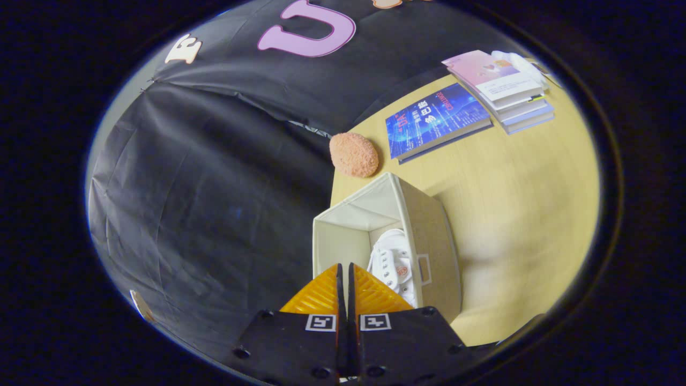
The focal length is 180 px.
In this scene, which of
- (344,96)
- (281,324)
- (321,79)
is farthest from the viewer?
(344,96)

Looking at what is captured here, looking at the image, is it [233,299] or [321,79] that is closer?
[233,299]

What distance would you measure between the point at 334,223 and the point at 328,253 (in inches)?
2.63

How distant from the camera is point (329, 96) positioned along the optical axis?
1.923 feet

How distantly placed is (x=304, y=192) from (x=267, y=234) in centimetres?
24.0

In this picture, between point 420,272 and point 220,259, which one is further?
point 220,259

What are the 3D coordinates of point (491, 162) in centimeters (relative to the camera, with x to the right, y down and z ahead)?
(26.4, -8.0, 23.5)

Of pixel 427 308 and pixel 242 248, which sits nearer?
pixel 427 308

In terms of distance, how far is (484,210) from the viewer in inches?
9.19

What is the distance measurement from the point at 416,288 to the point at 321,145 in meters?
0.767

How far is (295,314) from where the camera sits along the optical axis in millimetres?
66

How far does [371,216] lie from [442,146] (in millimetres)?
235

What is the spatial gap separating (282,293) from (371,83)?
966 millimetres

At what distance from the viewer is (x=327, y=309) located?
3.18 inches

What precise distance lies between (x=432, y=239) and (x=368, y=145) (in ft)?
1.074

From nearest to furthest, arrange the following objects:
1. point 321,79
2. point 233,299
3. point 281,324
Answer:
point 281,324 < point 233,299 < point 321,79

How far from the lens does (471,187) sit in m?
0.263

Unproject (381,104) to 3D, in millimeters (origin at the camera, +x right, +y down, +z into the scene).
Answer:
(140, -442, 604)

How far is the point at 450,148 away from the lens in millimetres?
311

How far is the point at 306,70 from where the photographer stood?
1.513 ft

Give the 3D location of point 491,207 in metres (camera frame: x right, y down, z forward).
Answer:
(0.244, 0.014, 0.224)

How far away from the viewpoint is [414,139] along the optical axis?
1.157 ft

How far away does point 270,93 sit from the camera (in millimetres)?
550
